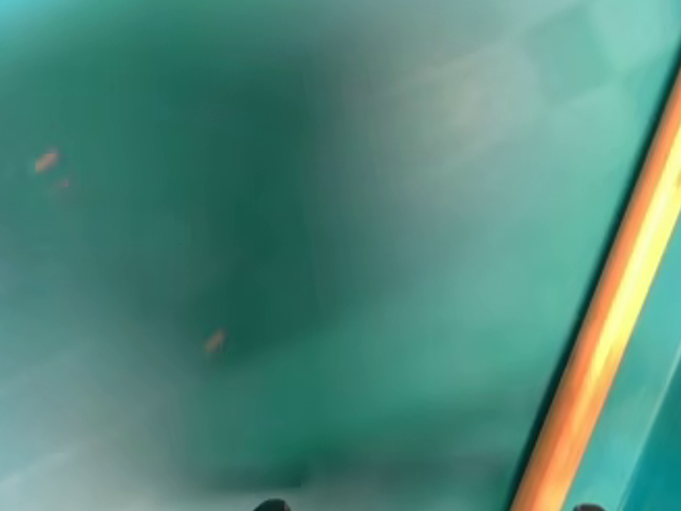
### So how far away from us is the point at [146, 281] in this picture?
Estimated at 10.3 centimetres.

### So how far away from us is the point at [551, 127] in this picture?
Estimated at 10.3 centimetres.

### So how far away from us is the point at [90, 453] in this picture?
Estimated at 10.5 centimetres.

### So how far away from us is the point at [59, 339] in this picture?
Estimated at 10.3 centimetres.

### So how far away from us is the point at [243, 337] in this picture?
Estimated at 10.5 centimetres.

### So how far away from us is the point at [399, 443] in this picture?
Estimated at 10.9 centimetres.

